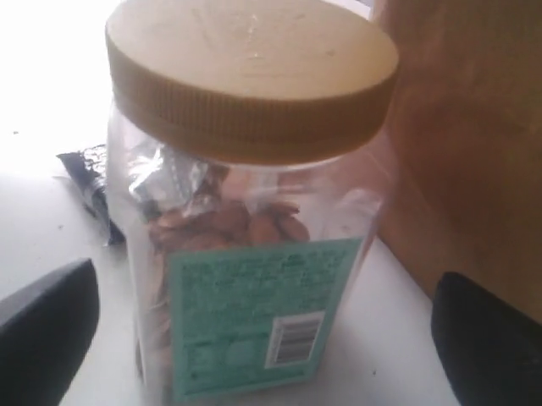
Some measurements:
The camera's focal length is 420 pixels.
What's the range from the camera to the jar at (254,278)?
(1) 0.133 m
(2) 0.288 m
(3) 0.061 m
(4) 0.028 m
(1)
Looking at this photo, what's the depth of the spot at (55,378)?
(1) 0.202 m
(2) 0.099 m
(3) 0.048 m
(2)
which is deeper the spot at (60,280) or the spot at (487,176)
(1) the spot at (60,280)
(2) the spot at (487,176)
(2)
In this picture, how far from the camera is the spot at (316,304)?
(1) 0.239 m
(2) 0.152 m
(2)
I'd like the distance from the camera to the spot at (301,358).
(1) 0.177 m
(2) 0.112 m
(3) 0.279 m
(1)
closest to cam between the spot at (451,200) and the spot at (467,303)?
(1) the spot at (451,200)
(2) the spot at (467,303)
(2)
Any idea how far the spot at (301,358) is from the jar at (254,278)?
(1) 0.035 m
(2) 0.064 m
(3) 0.222 m
(4) 0.119 m
(2)
